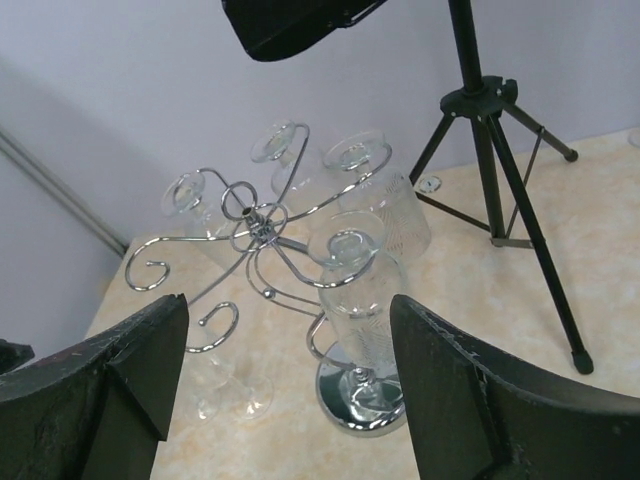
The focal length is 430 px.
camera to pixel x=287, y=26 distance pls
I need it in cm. Around 28.6 cm.
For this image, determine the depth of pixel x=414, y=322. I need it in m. Around 0.121 m.
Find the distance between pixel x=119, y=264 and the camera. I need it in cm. Around 109.0 cm.
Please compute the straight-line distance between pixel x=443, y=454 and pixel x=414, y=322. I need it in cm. Around 3.4 cm.
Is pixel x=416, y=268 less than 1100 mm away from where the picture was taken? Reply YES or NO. YES.
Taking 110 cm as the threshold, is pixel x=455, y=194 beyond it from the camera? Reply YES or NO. NO.
